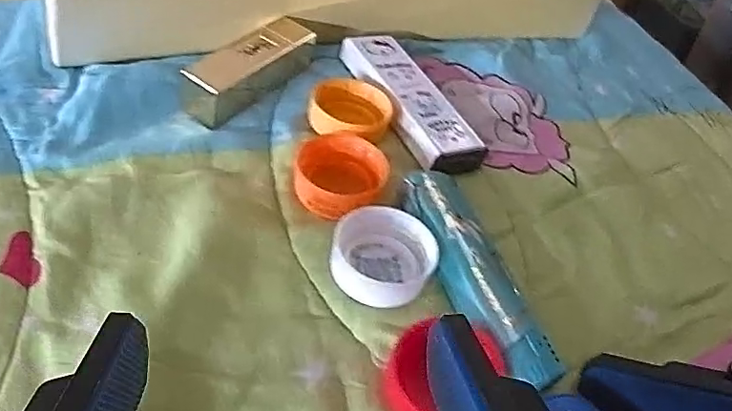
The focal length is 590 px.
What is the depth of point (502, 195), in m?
0.209
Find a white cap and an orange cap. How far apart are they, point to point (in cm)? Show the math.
White cap: pixel (385, 256), depth ≈ 17.5 cm
Orange cap: pixel (342, 106), depth ≈ 22.6 cm
Difference in the image plane ≈ 5.2 cm
Depth difference = 22.6 - 17.5 = 5.1 cm
Total distance = √(difference in the image plane² + depth difference²) = √(5.2² + 5.1²) = 7.3 cm
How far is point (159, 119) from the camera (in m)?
0.209
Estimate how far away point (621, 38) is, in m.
0.341
